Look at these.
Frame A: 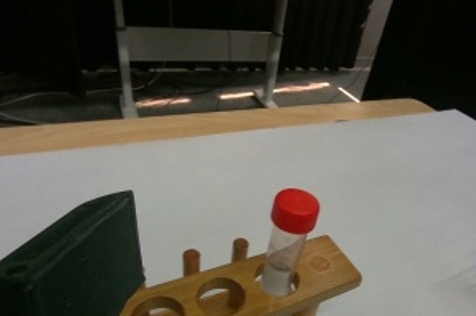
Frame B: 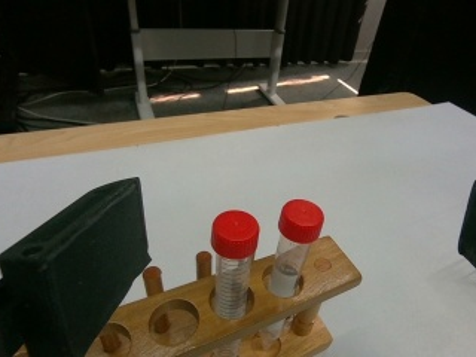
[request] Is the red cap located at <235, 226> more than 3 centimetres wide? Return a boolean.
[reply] False
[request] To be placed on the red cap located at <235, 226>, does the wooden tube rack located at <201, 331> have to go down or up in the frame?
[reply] Up.
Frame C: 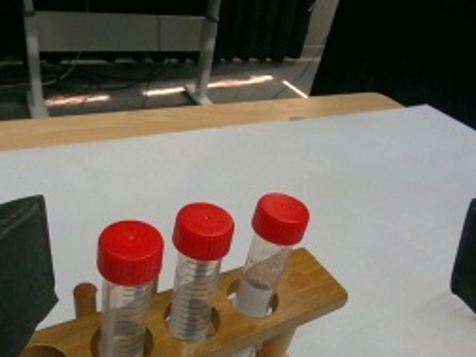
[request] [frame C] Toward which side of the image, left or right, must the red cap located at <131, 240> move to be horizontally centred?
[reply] Right.
